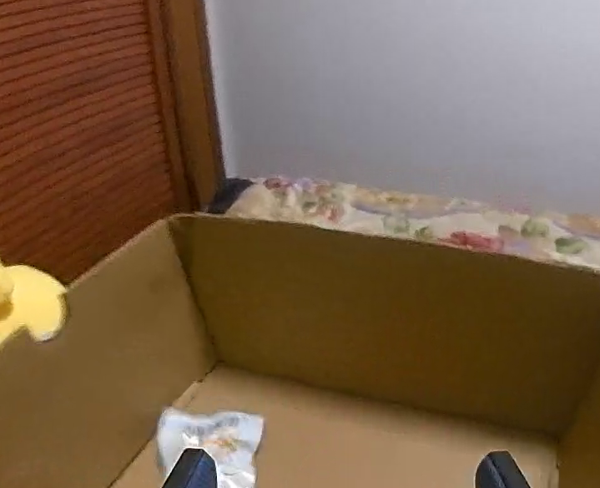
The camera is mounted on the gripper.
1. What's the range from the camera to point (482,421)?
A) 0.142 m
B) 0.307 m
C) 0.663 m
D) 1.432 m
B
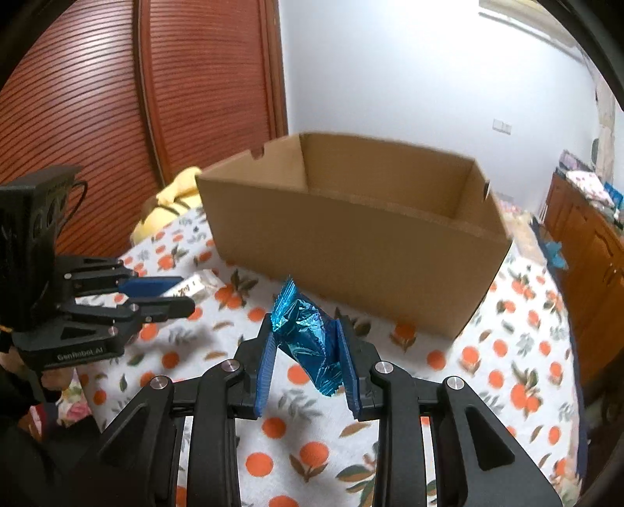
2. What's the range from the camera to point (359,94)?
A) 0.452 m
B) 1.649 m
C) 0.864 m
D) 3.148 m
B
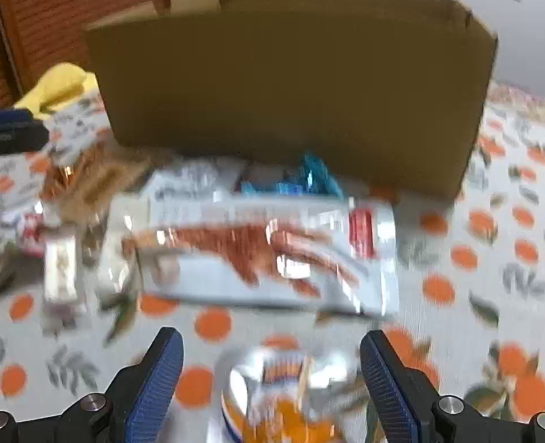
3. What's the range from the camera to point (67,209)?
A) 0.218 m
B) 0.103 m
A
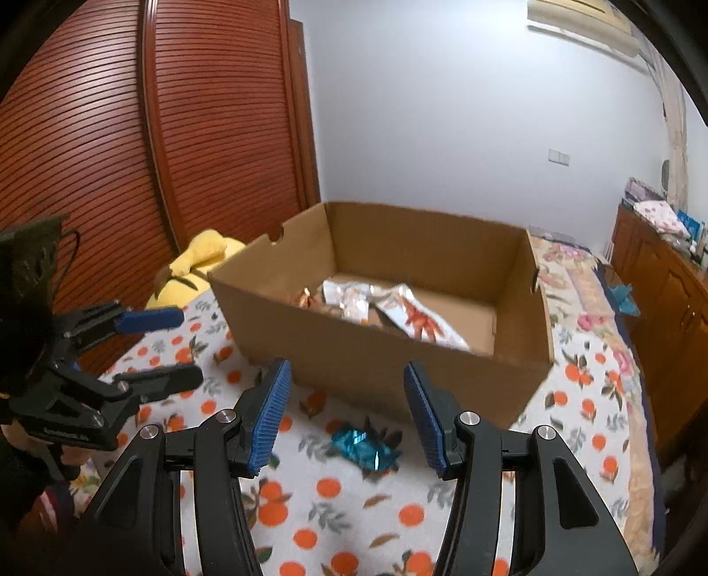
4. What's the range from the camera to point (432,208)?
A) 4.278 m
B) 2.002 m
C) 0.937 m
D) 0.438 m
B
